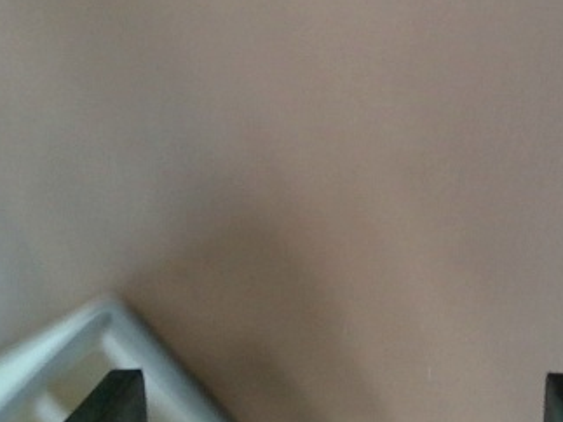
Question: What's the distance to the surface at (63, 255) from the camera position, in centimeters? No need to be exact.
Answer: Around 55 cm

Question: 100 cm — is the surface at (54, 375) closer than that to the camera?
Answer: Yes

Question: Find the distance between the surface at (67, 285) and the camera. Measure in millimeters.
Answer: Around 575 mm

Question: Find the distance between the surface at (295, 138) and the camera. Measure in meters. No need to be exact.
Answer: Around 0.37 m

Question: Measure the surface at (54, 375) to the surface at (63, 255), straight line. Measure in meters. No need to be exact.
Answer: Around 0.09 m

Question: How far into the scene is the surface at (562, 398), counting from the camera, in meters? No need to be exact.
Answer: Around 0.13 m

